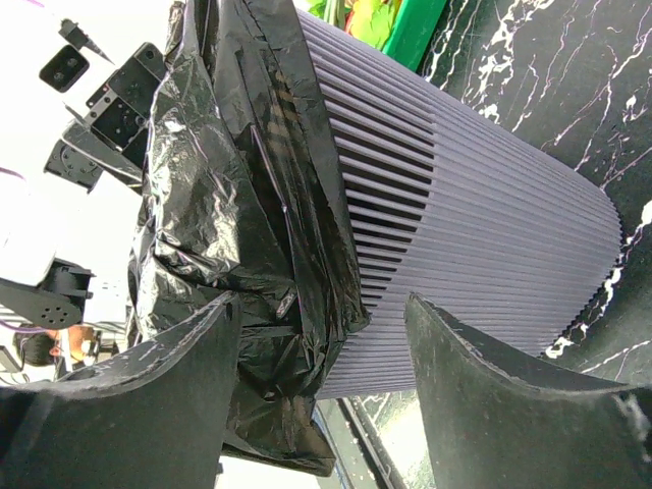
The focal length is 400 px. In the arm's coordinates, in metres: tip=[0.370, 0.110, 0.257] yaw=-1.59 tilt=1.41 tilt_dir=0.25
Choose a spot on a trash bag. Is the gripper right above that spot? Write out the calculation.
Trash bag: at (242, 216)
Going straight down, the gripper lands at: (325, 300)
Gap right in the picture ≈ 0.010 m (as if seen from straight overhead; perspective puts the point's pixel left of the landing spot)
Gap up in the picture ≈ 0.021 m
Picture right, in the arm's axes = (cos(yaw), sin(yaw)) = (cos(-1.59), sin(-1.59)) = (-0.019, -1.000)
Picture up, in the arm's axes = (-sin(yaw), cos(yaw)) = (1.000, -0.019)
Move = gap right × picture right + gap up × picture up = 0.010 × (-0.019, -1.000) + 0.021 × (1.000, -0.019) = (0.021, -0.010) m
Goal = tip + move = (0.370, 0.110) + (0.021, -0.010) = (0.391, 0.100) m
Length of the move = √(0.021² + (-0.010)²) = 0.023 m
Lined up (within 0.02 m)? 0.023 ≥ 0.02, so no
